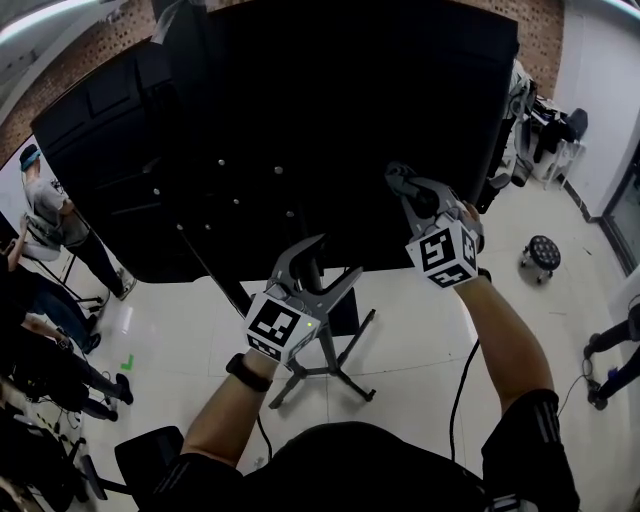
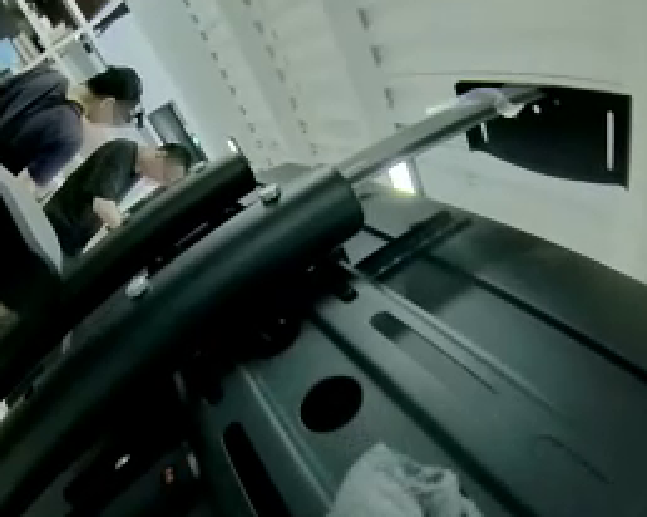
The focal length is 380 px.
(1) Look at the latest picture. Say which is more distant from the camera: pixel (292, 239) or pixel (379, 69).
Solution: Pixel (379, 69)
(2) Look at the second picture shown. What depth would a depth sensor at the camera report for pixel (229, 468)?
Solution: Approximately 14.9 cm
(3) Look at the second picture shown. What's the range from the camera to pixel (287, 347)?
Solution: Approximately 20.1 cm
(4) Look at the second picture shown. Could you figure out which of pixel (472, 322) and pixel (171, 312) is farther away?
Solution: Pixel (472, 322)
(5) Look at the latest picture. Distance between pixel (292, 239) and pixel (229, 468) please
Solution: Approximately 12.8 cm
